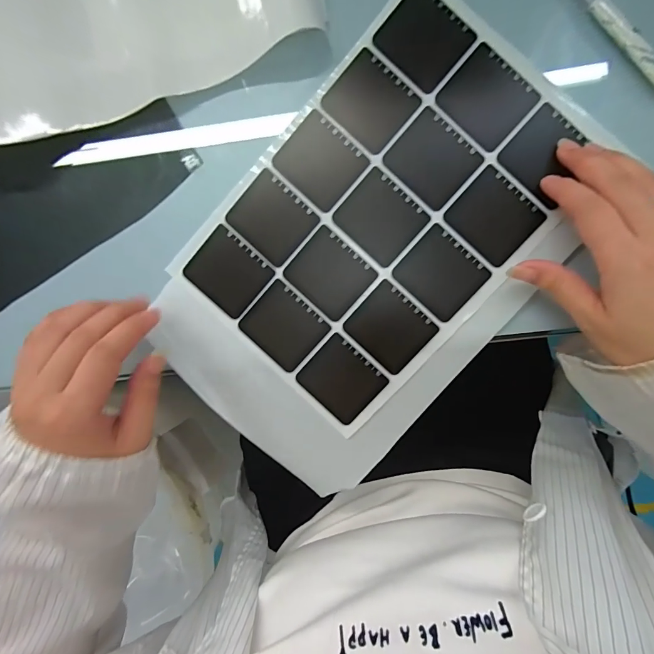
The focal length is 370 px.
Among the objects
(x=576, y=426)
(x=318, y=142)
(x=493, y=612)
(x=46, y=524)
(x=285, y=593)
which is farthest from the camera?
(x=576, y=426)

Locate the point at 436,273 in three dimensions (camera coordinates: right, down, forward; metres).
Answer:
(0.080, -0.037, 0.273)

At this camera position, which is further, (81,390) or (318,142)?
(318,142)

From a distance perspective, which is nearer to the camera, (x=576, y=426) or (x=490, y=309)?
(x=490, y=309)

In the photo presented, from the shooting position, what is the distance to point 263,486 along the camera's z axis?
1.442ft

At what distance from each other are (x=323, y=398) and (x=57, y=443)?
16.7 cm

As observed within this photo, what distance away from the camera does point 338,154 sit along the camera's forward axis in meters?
0.278

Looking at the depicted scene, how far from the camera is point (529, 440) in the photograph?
335 mm

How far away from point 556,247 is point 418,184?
10.7cm

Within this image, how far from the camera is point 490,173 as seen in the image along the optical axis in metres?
0.269

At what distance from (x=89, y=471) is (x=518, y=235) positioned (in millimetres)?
322

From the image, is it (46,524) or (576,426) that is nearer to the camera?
(46,524)

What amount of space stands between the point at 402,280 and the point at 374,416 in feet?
0.339

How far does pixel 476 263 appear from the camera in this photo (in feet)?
0.887

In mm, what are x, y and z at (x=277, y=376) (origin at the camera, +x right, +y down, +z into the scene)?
(-38, 39, 282)

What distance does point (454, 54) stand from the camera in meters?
0.269

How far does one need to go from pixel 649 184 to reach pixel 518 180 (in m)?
0.073

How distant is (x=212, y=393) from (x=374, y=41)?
27.4 centimetres

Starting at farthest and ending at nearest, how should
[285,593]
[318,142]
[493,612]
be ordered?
[318,142], [285,593], [493,612]

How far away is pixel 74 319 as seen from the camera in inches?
9.39

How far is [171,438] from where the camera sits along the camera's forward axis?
1.723 feet

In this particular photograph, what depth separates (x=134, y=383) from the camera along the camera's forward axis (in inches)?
9.60

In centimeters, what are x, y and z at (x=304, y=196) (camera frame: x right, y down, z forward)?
(-1.6, -9.3, 28.0)
